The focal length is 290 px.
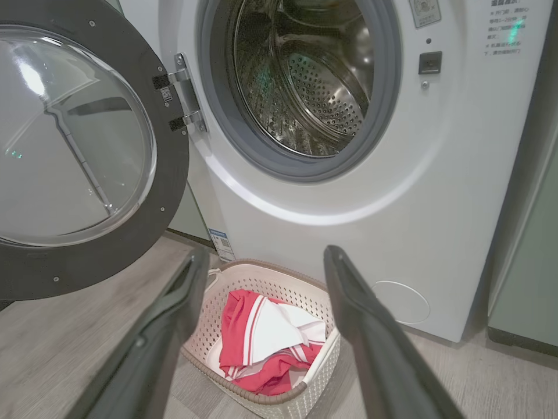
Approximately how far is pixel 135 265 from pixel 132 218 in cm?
55.9

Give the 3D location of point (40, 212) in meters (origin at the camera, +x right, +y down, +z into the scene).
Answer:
(-0.362, 0.004, 0.407)

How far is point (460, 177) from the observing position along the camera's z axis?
0.371 metres

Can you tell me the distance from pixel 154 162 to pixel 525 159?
557 millimetres

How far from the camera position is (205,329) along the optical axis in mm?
592

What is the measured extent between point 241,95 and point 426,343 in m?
0.635

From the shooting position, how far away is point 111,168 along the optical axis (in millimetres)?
475

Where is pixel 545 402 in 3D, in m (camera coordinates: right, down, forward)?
(0.443, 0.317, 0.438)

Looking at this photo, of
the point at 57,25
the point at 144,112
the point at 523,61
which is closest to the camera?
the point at 523,61

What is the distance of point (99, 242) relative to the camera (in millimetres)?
478

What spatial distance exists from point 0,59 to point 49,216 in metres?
0.216

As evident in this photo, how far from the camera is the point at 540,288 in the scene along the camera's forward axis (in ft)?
1.312

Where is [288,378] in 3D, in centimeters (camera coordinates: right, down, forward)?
(1.9, 31.9, 51.0)

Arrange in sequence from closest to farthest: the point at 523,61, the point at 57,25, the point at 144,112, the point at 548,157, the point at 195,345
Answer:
the point at 523,61, the point at 548,157, the point at 57,25, the point at 144,112, the point at 195,345

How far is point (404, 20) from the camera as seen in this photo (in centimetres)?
33.6

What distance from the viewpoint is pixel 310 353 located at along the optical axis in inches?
19.52

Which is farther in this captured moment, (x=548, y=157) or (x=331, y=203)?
(x=331, y=203)

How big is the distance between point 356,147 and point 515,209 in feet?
0.733

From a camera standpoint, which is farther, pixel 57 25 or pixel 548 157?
pixel 57 25

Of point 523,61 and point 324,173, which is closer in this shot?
point 523,61

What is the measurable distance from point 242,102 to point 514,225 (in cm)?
51.5

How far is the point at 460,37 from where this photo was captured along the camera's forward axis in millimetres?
310

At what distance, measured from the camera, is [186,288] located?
8.4 cm
